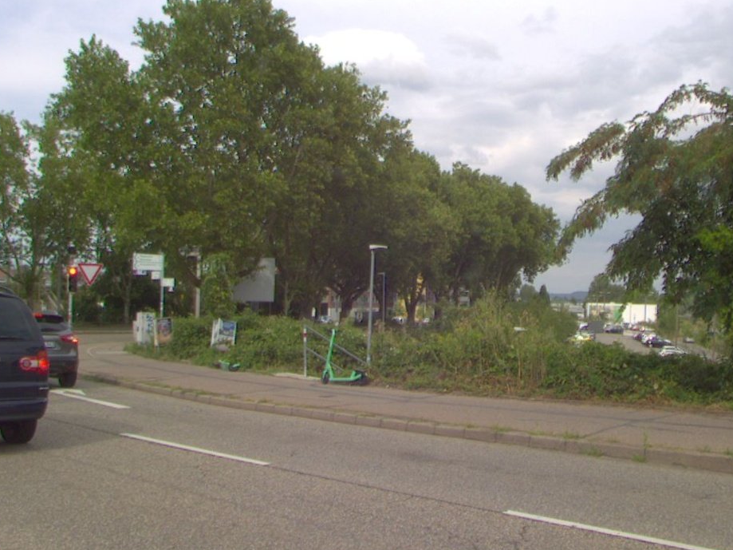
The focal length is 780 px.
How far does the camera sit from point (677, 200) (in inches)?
495

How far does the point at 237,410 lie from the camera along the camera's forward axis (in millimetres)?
13666

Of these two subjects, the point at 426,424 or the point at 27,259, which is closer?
the point at 426,424

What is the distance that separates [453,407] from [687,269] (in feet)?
14.5

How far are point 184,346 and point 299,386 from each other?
30.9 feet

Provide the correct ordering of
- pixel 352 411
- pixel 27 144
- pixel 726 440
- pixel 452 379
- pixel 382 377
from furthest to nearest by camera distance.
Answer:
pixel 27 144 → pixel 382 377 → pixel 452 379 → pixel 352 411 → pixel 726 440

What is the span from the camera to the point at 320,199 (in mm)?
46943

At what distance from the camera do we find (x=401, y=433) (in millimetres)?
10756

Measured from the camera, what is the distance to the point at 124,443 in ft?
30.4

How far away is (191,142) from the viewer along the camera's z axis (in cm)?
4855

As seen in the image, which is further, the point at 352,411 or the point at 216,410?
the point at 216,410

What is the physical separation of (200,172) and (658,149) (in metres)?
35.3

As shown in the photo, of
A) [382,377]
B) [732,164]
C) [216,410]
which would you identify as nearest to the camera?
[732,164]

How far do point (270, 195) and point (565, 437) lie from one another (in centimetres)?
3579

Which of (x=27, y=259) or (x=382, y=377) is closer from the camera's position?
(x=382, y=377)

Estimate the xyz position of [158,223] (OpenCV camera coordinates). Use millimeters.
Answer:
(-10697, -2549, 41249)

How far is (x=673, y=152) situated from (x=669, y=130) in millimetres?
555

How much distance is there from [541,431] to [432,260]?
56557 millimetres

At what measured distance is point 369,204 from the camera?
52.7m

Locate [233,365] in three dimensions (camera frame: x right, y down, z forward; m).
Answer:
(-3.42, 2.24, 20.43)

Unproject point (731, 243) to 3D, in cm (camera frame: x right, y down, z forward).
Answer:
(555, -46, 1165)

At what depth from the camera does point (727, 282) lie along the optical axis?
1196 centimetres

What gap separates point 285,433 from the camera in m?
10.4
